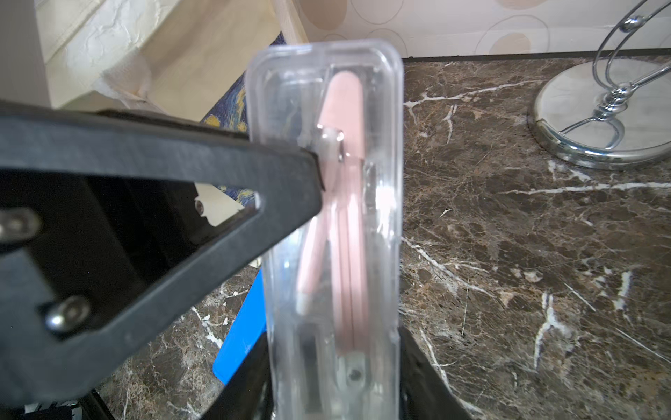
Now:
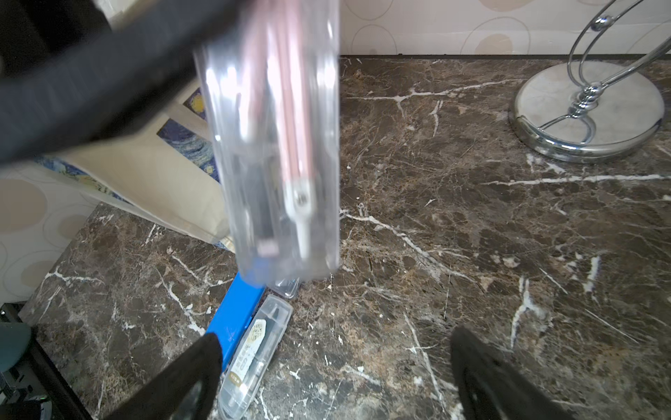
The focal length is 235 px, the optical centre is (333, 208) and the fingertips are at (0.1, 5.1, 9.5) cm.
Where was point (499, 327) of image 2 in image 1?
[521, 345]
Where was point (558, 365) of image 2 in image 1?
[587, 388]
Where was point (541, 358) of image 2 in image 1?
[567, 380]
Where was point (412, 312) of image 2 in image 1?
[429, 327]
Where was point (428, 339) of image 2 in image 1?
[446, 356]
